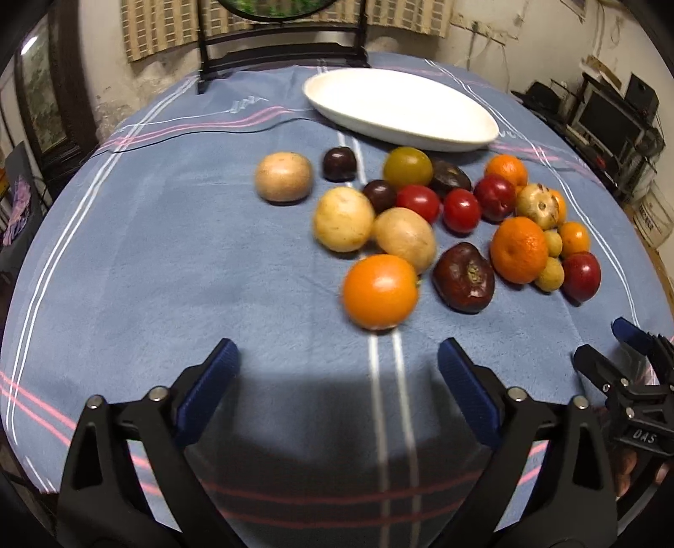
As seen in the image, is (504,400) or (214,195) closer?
(504,400)

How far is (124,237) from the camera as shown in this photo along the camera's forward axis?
16.3 cm

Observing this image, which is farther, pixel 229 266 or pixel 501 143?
pixel 501 143

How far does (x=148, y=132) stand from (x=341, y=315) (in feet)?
1.196

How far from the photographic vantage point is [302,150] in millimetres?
228

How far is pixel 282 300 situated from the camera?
0.467ft

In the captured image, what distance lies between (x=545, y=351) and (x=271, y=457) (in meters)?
0.175

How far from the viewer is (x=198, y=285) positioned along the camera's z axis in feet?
0.472

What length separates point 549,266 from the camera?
14.0 centimetres

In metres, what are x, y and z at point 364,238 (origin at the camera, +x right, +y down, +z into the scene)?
(0.016, -0.017, 0.148)

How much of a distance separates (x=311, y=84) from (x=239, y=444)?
368mm

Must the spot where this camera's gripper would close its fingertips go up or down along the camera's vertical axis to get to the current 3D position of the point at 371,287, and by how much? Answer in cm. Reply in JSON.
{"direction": "up", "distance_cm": 2.6}

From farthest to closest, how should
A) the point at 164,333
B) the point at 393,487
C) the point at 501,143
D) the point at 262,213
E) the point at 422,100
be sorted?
the point at 422,100, the point at 501,143, the point at 262,213, the point at 164,333, the point at 393,487

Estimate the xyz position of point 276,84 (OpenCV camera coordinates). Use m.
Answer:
(-0.100, -0.303, 0.344)

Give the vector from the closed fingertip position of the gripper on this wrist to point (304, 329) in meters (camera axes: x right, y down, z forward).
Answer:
(-0.017, -0.002, 0.003)

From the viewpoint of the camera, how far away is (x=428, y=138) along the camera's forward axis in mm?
205

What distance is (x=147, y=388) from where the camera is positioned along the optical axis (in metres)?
0.104

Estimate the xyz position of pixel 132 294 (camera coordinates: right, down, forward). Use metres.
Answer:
(-0.140, 0.018, 0.136)

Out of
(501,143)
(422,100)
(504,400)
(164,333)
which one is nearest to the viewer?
(504,400)

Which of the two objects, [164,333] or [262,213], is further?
[262,213]

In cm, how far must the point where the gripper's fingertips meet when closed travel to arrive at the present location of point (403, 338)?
3.7

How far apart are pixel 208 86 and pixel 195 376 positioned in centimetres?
54.9

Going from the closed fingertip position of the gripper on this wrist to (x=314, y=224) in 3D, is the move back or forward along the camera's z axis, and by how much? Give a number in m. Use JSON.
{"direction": "forward", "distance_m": 0.022}

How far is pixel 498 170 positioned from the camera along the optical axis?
18.9cm

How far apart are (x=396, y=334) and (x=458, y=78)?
0.638 m

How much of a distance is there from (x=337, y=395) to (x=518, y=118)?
1.853ft

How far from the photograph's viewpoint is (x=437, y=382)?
0.389 feet
